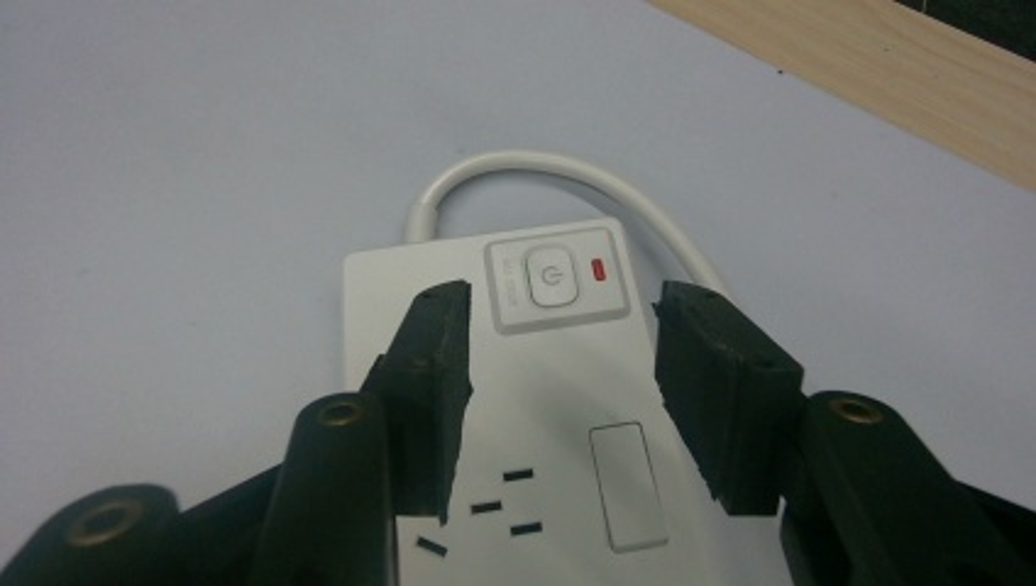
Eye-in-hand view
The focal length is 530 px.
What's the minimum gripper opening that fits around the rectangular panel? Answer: 0.013 m
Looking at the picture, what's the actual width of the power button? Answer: Around 0.013 m, I'd say.
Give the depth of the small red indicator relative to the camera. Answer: The small red indicator sits about 0.152 m away.
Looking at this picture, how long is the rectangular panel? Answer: It comes to about 0.029 m.
